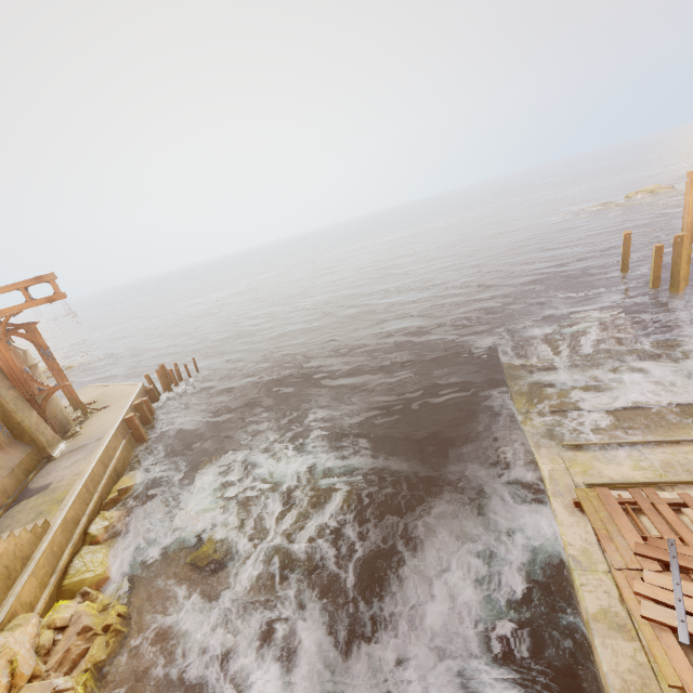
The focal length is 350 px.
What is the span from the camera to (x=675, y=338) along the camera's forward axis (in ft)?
47.0

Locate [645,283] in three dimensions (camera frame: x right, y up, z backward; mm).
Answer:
(17673, 3739, -20453)

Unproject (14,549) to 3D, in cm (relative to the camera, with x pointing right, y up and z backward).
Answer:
(-786, -481, -821)

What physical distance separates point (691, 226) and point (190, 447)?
2515 centimetres

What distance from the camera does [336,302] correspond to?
37.5 meters

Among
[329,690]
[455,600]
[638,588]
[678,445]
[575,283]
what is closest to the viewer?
[638,588]

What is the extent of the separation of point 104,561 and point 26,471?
5820mm

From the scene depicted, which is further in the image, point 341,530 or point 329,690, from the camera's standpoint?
point 341,530

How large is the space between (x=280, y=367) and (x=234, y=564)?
15.1 m

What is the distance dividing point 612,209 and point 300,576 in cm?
5176

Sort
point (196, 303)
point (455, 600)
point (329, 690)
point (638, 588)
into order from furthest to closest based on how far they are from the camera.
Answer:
point (196, 303) → point (455, 600) → point (329, 690) → point (638, 588)

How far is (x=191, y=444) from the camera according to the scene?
16891 mm

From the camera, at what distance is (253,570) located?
346 inches

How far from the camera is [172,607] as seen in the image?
26.9 ft

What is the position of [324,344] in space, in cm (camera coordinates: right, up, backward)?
(-163, 12, -2550)

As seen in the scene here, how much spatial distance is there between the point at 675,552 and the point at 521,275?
1037 inches

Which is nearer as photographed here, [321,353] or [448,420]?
[448,420]

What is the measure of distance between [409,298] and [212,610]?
1061 inches

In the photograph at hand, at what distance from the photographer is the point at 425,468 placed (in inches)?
440

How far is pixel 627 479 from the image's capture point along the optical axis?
7848 mm

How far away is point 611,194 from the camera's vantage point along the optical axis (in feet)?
194

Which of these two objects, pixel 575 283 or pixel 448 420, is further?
pixel 575 283

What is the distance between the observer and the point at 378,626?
711cm
